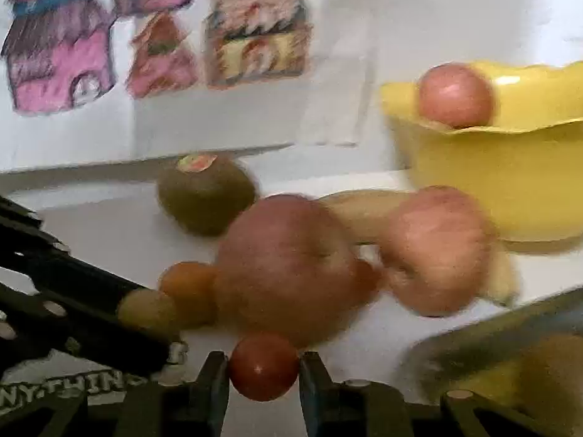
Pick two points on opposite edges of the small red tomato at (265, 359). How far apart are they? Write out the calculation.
Real size ≈ 2.0 cm
Endpoints: (254, 401), (273, 334)
Apparent size = √((273 − 254)² + (401 − 334)²) = 70 px
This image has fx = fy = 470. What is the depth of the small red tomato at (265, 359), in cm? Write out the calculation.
Distance from the camera = focal length × real size ÷ apparent size = 470 × 2.0 ÷ 70 = 13.4 cm
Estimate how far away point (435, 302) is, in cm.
22.6
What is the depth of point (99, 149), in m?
0.305
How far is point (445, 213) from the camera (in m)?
0.218
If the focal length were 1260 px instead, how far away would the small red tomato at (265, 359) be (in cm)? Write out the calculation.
Distance from the camera = focal length × real size ÷ apparent size = 1260 × 2.0 ÷ 70 = 36.0 cm
